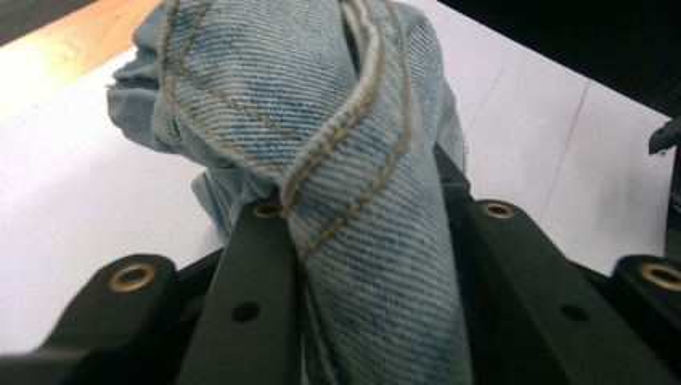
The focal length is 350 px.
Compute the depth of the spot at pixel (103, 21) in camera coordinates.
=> ~13.7 in
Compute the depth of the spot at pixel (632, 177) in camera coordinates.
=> ~13.6 in
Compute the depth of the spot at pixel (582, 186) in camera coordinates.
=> ~13.0 in
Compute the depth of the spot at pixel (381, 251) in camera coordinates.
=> ~2.4 in
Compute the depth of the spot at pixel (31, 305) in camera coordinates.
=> ~8.3 in
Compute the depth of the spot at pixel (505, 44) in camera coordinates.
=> ~16.4 in
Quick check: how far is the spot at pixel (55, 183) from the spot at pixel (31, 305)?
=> ~3.4 in
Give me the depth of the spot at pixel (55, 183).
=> ~9.9 in
